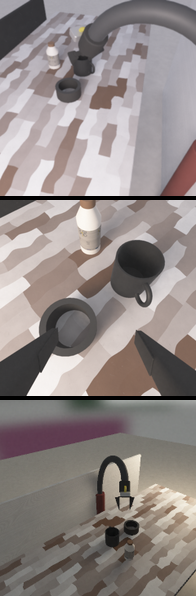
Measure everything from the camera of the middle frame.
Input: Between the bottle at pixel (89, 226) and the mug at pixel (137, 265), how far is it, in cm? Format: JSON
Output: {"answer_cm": 14.1}
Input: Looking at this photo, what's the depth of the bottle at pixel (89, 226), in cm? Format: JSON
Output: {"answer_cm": 23.6}
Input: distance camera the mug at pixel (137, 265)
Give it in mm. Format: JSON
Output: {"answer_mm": 279}
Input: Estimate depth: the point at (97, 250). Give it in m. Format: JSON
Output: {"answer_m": 0.307}
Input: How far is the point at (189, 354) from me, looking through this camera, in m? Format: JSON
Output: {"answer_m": 0.228}
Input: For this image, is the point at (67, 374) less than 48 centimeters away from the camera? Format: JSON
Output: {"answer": true}
